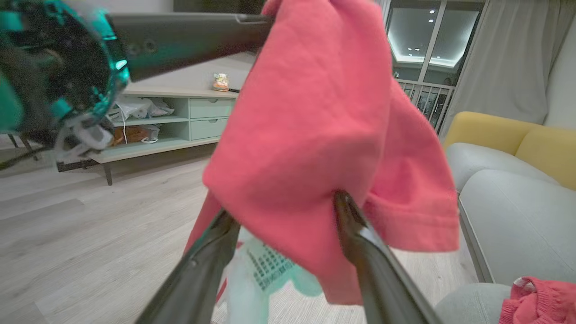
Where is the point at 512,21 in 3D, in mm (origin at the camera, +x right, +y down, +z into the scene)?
(2714, -1694, 2564)

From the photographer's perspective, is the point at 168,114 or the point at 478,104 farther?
the point at 478,104

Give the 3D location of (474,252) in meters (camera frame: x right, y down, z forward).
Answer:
(0.950, 0.460, 1.117)

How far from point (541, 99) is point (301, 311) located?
3.567 metres

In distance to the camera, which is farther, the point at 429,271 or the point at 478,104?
the point at 478,104

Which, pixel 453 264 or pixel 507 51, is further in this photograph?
pixel 507 51

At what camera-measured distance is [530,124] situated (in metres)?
2.095

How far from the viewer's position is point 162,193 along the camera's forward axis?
126.5 centimetres

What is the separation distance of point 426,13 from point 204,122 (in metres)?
3.667

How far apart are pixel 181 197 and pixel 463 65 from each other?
3.800 meters

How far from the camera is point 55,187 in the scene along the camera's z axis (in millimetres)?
1175

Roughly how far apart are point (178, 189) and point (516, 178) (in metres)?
1.855

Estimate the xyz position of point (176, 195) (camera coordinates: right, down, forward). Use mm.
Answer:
(-627, 187, 1264)

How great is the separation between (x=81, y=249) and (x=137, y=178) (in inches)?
25.31

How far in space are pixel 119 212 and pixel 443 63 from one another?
4165 mm

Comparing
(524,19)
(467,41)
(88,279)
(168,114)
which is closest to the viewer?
(88,279)

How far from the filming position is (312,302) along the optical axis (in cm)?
72.0

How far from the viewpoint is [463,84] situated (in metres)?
2.959

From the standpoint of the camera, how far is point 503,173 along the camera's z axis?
48.87 inches

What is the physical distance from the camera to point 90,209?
40.94 inches

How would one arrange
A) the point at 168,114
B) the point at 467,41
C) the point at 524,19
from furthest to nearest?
the point at 467,41 > the point at 524,19 > the point at 168,114

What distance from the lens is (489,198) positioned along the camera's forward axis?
107.6 cm

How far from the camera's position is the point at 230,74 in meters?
2.253
